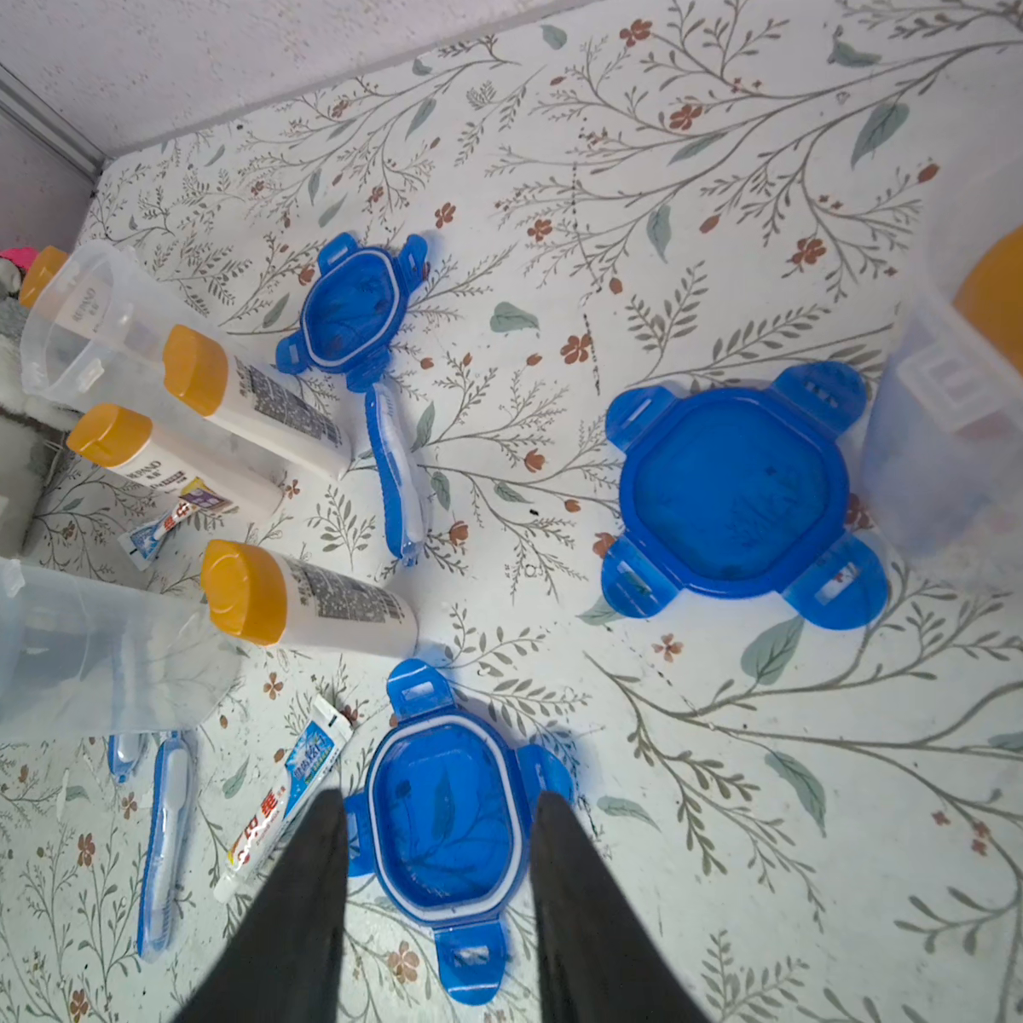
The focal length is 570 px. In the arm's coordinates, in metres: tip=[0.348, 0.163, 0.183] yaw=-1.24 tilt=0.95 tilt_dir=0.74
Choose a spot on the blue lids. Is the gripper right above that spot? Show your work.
Blue lids: pixel (734, 487)
Going straight down, the gripper lands at: (643, 779)
Gap right in the picture ≈ 0.052 m
Gap up in the picture ≈ 0.109 m
Picture right, in the arm's axes = (cos(yaw), sin(yaw)) = (cos(-1.24), sin(-1.24)) = (0.325, -0.946)
Picture up, in the arm's axes = (-sin(yaw), cos(yaw)) = (0.946, 0.325)
Move = gap right × picture right + gap up × picture up = 0.052 × (0.325, -0.946) + 0.109 × (0.946, 0.325) = (0.120, -0.014) m
New position = tip + move = (0.348, 0.163) + (0.120, -0.014) = (0.468, 0.149) m
Length of the move = √(0.120² + (-0.014)²) = 0.121 m
Lined up (within 0.02 m)? 0.121 ≥ 0.02, so no
